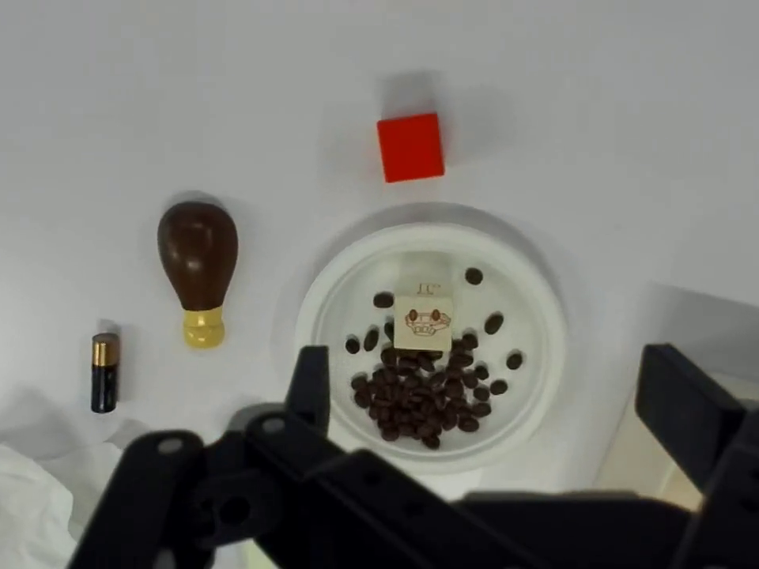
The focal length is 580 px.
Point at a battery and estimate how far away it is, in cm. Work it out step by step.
Pixel: (105, 372)
Edge pixels: (104, 412), (105, 325)
Apparent size = √((105 - 104)² + (412 - 325)²) = 87 px
True size ≈ 5.3 cm
Depth = focal length × true size / apparent size = 580 × 5.3 / 87 = 35.3 cm
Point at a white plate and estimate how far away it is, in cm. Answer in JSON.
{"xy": [549, 339], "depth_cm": 31.4}
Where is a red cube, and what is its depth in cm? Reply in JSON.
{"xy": [412, 148], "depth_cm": 27.1}
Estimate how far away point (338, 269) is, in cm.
31.5
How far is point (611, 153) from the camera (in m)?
0.292
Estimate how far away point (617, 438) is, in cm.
33.6
